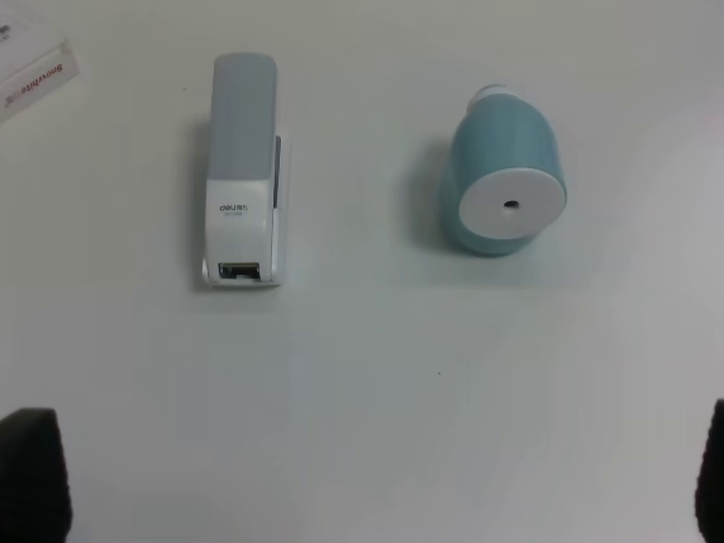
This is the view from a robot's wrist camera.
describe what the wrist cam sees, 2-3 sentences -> A grey-and-white stapler stands left of a rounded teal pencil sharpener with a white face and a small hole. Part of a white box with red lettering shows in the top left corner. Black gripper fingers are visible at the lower left and right edges.
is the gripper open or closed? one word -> Open
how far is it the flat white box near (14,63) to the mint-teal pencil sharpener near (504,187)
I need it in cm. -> about 34.9 centimetres
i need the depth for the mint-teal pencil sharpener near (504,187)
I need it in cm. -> about 40.8 centimetres
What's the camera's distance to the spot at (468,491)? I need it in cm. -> about 38.6 centimetres
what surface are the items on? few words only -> a plain whitish-grey tabletop
